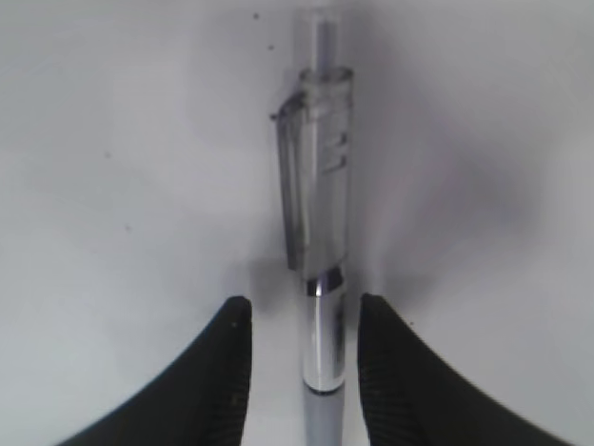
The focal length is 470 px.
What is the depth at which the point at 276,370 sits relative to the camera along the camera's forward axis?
135mm

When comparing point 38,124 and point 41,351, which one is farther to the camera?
point 41,351

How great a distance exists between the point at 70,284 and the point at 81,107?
0.05 m

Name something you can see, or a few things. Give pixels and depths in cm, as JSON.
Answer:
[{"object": "silver pen", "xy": [320, 233], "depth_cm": 10.4}]

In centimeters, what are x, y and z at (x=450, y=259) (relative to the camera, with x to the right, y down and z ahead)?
(3.8, 0.9, 11.6)

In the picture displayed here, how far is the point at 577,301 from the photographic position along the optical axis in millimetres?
122

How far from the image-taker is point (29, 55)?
0.09 m

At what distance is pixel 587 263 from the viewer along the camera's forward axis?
0.12 meters

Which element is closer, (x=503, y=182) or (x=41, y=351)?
(x=503, y=182)

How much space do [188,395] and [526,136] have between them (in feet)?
0.28

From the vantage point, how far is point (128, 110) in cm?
9.7

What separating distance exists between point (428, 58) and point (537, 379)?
0.10 metres

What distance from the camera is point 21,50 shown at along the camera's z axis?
3.61 inches

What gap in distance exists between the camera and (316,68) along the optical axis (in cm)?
9.2

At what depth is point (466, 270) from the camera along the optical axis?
0.385 feet

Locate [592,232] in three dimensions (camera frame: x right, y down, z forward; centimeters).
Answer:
(7.0, 0.2, 11.2)
